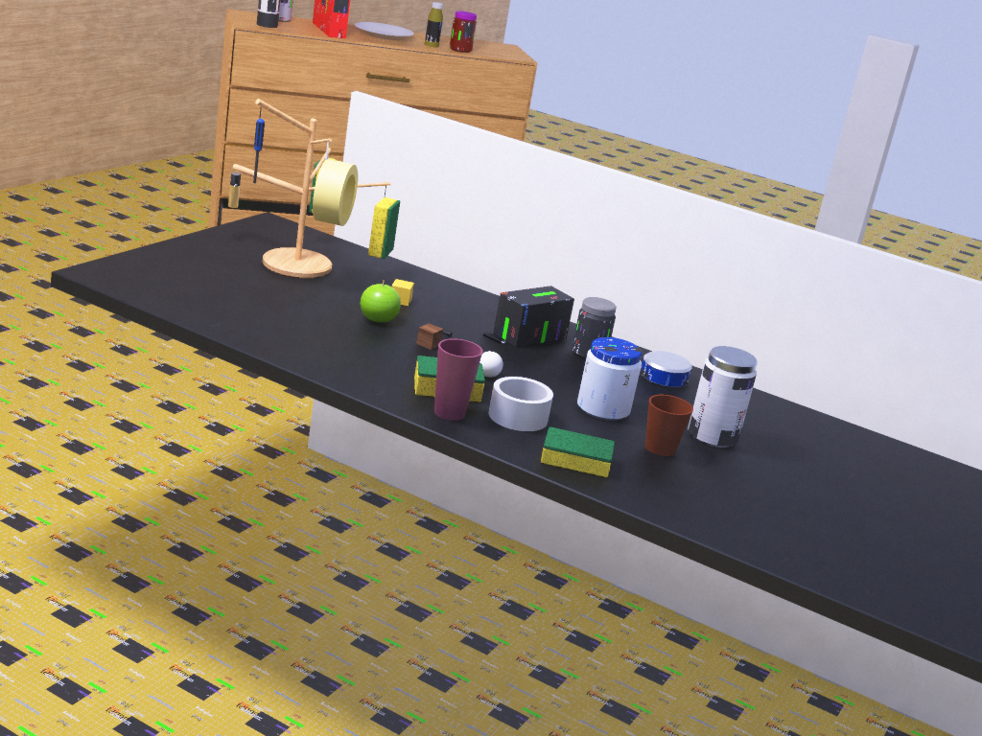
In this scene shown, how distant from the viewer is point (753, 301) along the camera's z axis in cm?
258.5

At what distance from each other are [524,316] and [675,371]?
10.93 inches

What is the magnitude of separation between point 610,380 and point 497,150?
86.1cm

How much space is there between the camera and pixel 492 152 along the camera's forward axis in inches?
109.58

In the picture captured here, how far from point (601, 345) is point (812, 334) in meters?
0.628

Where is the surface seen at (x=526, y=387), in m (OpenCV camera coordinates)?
(0.057, 0.031, 2.088)

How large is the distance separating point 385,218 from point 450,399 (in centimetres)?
55.0

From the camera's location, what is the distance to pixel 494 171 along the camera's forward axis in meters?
2.793

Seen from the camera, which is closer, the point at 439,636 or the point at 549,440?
the point at 549,440

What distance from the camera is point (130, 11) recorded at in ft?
15.887

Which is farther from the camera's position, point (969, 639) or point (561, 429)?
point (561, 429)

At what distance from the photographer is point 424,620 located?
2685 millimetres

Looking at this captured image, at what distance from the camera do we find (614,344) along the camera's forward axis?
211.1 cm

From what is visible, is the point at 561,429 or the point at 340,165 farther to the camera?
the point at 340,165

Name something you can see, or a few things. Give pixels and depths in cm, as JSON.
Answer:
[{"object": "jar", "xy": [610, 379], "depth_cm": 207.8}]

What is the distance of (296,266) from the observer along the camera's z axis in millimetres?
2470

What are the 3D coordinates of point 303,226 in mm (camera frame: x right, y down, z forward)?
(-350, -264, 2477)

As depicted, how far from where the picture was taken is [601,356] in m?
2.076
